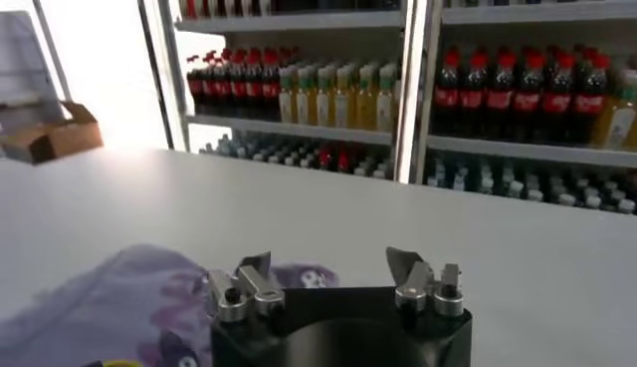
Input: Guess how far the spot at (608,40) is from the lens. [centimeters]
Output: 106.3 centimeters
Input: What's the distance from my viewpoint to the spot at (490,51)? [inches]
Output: 46.3 inches
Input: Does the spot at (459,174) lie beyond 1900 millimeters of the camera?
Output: no
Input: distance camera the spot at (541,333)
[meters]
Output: 0.302 meters
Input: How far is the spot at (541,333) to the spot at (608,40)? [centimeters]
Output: 121.5 centimeters
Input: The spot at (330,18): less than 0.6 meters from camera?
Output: no
